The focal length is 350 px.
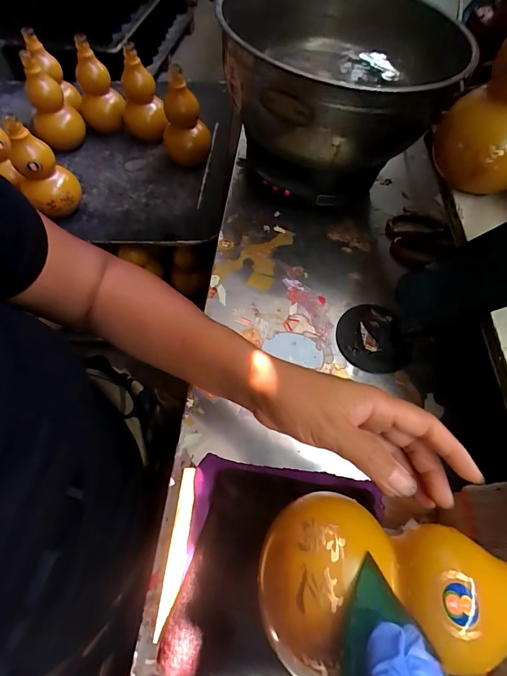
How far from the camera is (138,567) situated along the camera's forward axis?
1.192 feet

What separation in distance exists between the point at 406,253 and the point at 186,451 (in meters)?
0.405

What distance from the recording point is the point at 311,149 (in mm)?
414

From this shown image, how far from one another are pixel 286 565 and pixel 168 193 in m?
0.678

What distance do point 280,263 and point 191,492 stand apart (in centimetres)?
30.7

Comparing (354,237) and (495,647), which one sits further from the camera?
(354,237)

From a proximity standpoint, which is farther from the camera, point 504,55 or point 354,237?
point 354,237

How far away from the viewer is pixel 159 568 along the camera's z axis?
0.300 meters

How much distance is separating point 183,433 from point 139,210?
1.644 ft

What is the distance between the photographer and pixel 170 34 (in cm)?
154.6

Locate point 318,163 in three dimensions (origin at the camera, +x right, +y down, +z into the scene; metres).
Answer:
(0.085, -0.227, 0.449)

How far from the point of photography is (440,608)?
17.7cm

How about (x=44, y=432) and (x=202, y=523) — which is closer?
(x=44, y=432)

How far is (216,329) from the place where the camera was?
0.287 m

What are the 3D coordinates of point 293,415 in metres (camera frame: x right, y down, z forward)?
(0.026, 0.051, 0.228)

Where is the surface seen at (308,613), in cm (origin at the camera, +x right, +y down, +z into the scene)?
(2.9, 14.6, 18.3)

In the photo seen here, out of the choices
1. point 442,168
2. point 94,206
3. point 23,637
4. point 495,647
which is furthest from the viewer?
point 94,206

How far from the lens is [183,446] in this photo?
352 mm

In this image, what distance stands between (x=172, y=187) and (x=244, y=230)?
29.5 cm

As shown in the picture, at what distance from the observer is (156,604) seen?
0.288 m

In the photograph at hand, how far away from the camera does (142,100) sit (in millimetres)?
672

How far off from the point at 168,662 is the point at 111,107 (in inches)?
35.97

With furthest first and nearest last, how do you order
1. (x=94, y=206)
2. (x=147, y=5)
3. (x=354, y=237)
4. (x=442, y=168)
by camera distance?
(x=147, y=5), (x=94, y=206), (x=354, y=237), (x=442, y=168)
